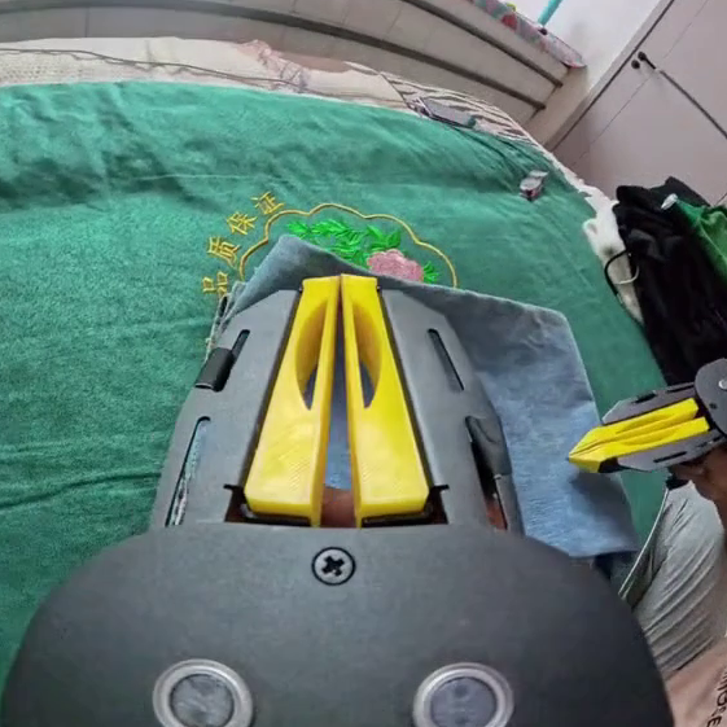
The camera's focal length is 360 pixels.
Where along the depth axis is pixel <635, 147>, counting from the camera?
1704 mm.
Range to pixel <180, 309>?
264 mm.
Pixel <520, 323> and pixel <173, 1>: which is further from the camera?
Pixel <173, 1>.
Where along the depth axis is pixel <300, 46>, counting from the camera?
1025 mm.
I want to know how far pixel <223, 414> is from the camera.
78 mm.
Where along the depth axis is pixel <441, 39>, counting from the camera?
1251 mm.
